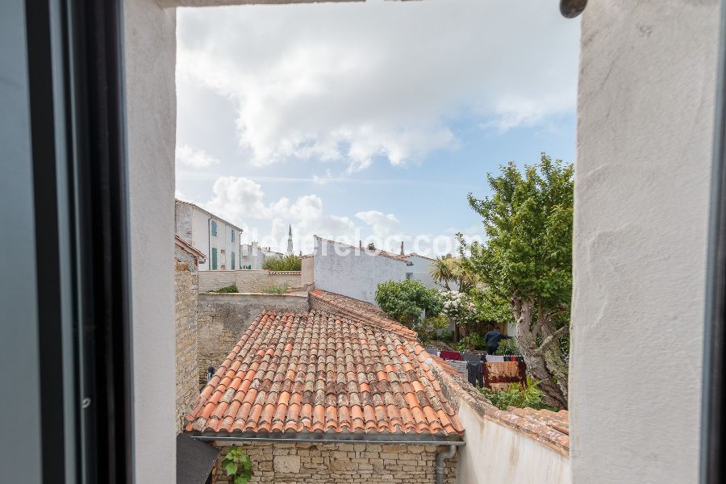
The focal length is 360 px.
**Question:** Give me a length estimate for the roof edge at (x=334, y=438).
a) 3.5 meters
b) 5.3 meters
c) 8.0 meters
**Answer:** a

**Question:** Find the distance between the roof edge at (x=334, y=438) and the camera.
a) 9.5 meters
b) 4.6 meters
**Answer:** b

